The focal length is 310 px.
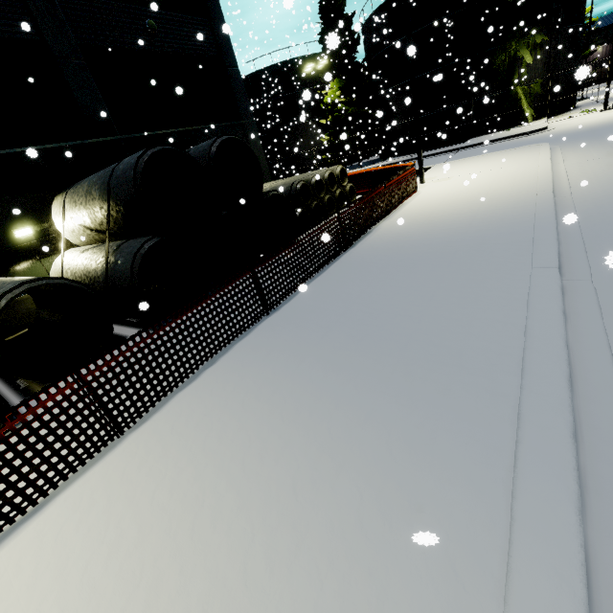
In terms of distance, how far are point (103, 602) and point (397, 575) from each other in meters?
2.16

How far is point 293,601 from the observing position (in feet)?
6.52

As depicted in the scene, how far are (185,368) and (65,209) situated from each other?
310 inches

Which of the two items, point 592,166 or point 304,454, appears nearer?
point 304,454

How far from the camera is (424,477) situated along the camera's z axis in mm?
2465

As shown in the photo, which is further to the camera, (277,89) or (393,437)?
(277,89)

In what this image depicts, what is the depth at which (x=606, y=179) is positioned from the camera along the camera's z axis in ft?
28.2

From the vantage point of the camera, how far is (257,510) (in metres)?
2.58

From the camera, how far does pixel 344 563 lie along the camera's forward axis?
2.11 meters

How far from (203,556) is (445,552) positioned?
5.82 feet

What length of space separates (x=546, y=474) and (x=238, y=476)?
2530 millimetres

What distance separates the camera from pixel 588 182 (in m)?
8.82

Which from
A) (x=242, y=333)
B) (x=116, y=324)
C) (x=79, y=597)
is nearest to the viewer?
(x=79, y=597)

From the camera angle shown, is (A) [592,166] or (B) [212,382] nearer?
(B) [212,382]

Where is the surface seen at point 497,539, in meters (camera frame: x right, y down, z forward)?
(1.25, 1.52, 2.00)

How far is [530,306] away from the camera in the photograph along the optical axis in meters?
3.98

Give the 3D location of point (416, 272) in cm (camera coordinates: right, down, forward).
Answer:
(210, -65, 588)

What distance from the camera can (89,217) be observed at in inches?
326

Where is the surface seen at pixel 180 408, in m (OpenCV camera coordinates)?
(-1.67, 1.35, 4.06)

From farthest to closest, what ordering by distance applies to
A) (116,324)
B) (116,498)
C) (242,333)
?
1. (116,324)
2. (242,333)
3. (116,498)

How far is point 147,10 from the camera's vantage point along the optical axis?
12602mm

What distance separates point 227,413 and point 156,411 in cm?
115

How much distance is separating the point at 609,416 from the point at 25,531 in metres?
5.57
